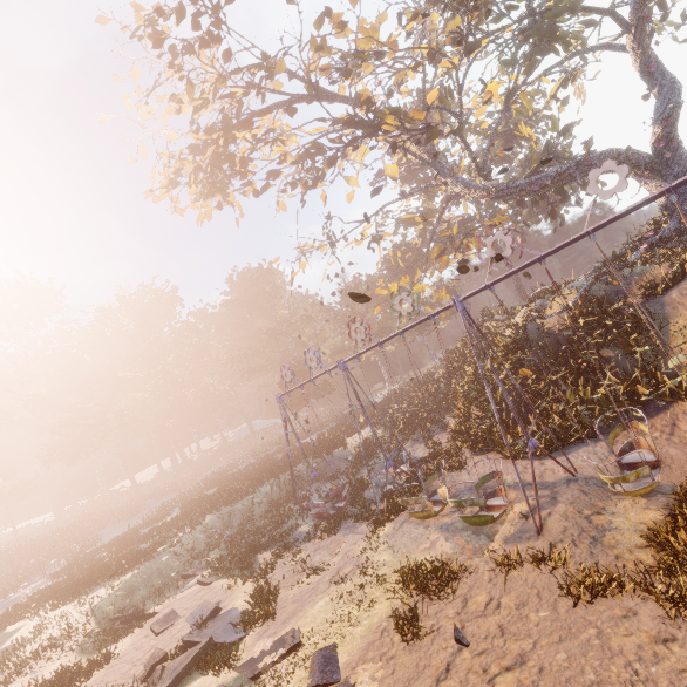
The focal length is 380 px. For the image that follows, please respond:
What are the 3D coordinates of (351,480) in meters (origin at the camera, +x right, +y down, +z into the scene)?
(0.42, 7.94, 21.83)

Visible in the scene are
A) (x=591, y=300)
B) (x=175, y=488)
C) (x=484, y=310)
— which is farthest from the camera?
(x=175, y=488)

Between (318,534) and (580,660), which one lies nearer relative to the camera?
(580,660)

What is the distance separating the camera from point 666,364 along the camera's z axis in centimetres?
1317

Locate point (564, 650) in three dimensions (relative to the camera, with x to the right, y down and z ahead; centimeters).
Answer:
(358, 497, 617)

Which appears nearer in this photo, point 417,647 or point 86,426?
point 417,647

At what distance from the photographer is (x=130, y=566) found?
20.1m

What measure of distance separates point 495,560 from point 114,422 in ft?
224

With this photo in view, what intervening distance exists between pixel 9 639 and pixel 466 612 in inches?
930

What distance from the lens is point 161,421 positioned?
63863 mm

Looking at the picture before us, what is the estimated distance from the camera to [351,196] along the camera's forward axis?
987 inches

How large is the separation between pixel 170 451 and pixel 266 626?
2562 inches

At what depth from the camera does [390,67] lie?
18.7 m

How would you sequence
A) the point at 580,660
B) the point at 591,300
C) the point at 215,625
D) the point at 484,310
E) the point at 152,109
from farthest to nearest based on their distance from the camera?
the point at 484,310 > the point at 152,109 > the point at 591,300 > the point at 215,625 > the point at 580,660

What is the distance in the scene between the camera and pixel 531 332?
1646 cm

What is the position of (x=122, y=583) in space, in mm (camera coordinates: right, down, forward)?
(-10900, 11807, 18289)

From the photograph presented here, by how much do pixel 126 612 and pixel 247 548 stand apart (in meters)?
6.00

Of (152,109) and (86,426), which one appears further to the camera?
(86,426)

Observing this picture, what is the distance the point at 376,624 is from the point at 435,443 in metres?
13.0

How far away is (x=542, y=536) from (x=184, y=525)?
74.0 ft

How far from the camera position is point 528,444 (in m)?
10.5

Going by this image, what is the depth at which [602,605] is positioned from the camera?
6.66m

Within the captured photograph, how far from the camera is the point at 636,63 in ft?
61.9
